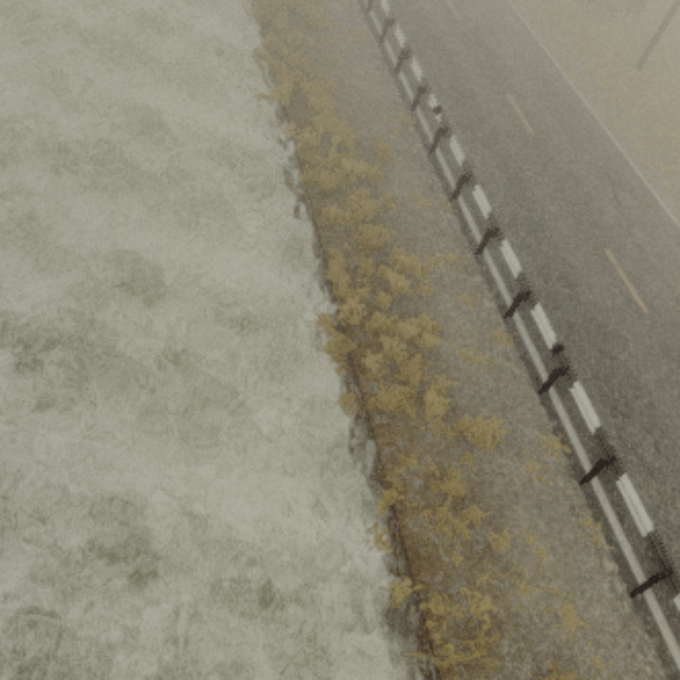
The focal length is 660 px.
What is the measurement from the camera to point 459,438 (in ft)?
38.1

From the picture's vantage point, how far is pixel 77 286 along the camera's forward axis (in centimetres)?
1284

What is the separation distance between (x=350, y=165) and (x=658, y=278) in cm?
834

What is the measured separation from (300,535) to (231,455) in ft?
5.80

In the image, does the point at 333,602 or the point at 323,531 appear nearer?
the point at 333,602

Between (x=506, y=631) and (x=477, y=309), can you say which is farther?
(x=477, y=309)

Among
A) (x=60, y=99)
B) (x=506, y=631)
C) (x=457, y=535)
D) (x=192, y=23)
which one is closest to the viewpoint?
(x=506, y=631)

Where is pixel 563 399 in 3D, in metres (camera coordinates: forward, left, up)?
(12.52, -4.46, -1.18)

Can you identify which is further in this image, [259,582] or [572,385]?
[572,385]

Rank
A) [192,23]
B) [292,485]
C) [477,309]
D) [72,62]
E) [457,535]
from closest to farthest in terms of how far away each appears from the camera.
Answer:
[457,535] < [292,485] < [477,309] < [72,62] < [192,23]

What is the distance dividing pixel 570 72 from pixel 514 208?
10.9 meters

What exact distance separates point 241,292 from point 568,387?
6.80 meters

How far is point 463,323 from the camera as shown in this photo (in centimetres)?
1356

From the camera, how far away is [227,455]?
11237 millimetres

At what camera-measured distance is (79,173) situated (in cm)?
1483

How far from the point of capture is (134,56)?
1829 centimetres

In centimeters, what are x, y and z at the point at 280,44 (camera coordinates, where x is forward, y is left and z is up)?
(1935, 161, 863)

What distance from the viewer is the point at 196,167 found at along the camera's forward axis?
622 inches

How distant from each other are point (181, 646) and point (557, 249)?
38.0 ft

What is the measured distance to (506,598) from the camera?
9.86m

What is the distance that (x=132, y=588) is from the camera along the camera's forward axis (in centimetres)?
967

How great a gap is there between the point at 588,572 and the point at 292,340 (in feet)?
22.1

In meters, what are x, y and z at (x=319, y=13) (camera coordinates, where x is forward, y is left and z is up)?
(20.33, 0.53, 10.12)
